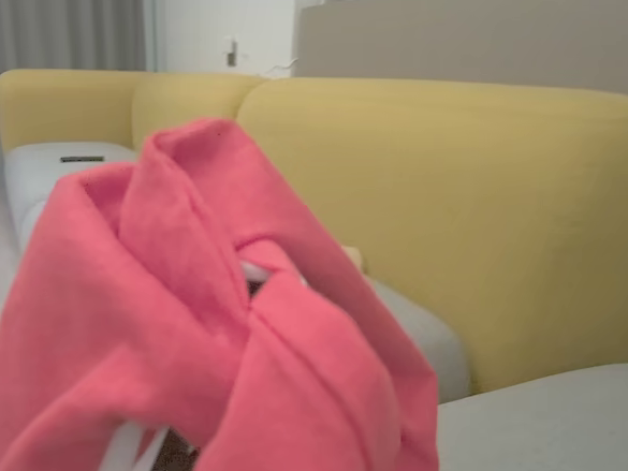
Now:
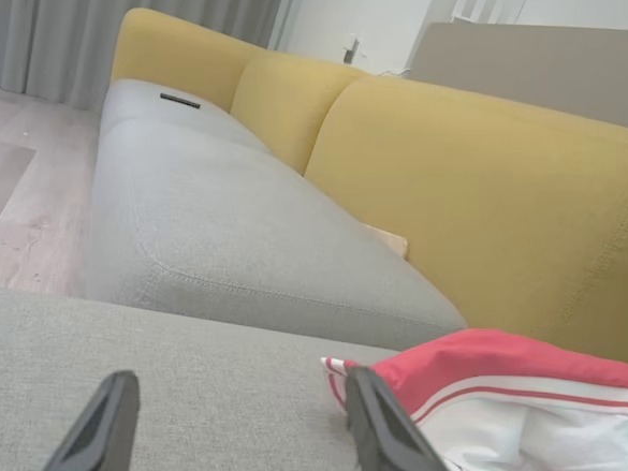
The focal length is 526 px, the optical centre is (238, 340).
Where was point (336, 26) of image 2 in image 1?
[209, 30]
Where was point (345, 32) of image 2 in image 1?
[220, 36]
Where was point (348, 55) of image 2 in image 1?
[230, 57]
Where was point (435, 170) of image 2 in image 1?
[364, 173]
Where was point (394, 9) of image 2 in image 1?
[261, 2]
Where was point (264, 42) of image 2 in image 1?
[141, 58]
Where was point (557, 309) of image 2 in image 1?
[536, 295]
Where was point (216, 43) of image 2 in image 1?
[95, 82]
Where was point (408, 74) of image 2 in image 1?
[297, 66]
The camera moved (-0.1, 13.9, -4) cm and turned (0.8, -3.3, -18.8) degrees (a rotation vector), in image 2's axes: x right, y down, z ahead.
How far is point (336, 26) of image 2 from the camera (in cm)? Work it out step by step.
Match in image 1: (209, 30)
Lens distortion: small
With the camera's turn undone = (209, 30) rotated by (-0.8, 3.3, 18.8) degrees = (339, 51)
Parallax in y = 51 - 26 = 25 px
Pixels from centre = 51 - 340 = -289 px
Depth = (focal length * move down - pixels from centre * move ahead) / parallax = (526 * 13.9 - (-289) * (-4)) / 25 = (7311.4 - 1156) / 25 = 6155.4 / 25 = 246.2 cm
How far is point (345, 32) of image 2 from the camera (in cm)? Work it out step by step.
Match in image 1: (220, 36)
Lens distortion: small
With the camera's turn undone = (220, 36) rotated by (-0.8, 3.3, 18.8) degrees = (347, 59)
Parallax in y = 59 - 32 = 27 px
Pixels from centre = 59 - 340 = -281 px
Depth = (focal length * move down - pixels from centre * move ahead) / parallax = (526 * 13.9 - (-281) * (-4)) / 27 = (7311.4 - 1124) / 27 = 6187.4 / 27 = 229.2 cm
